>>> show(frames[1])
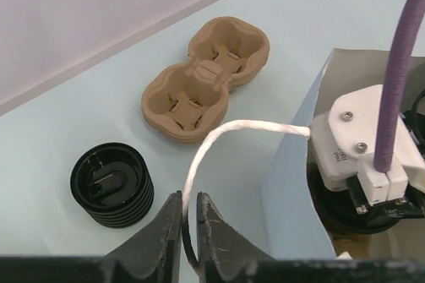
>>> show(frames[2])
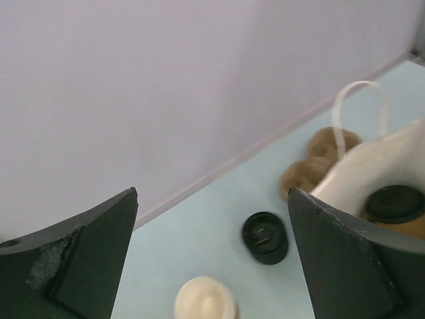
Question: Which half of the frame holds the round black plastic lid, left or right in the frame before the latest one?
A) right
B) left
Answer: B

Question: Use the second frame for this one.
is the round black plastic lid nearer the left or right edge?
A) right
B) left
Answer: A

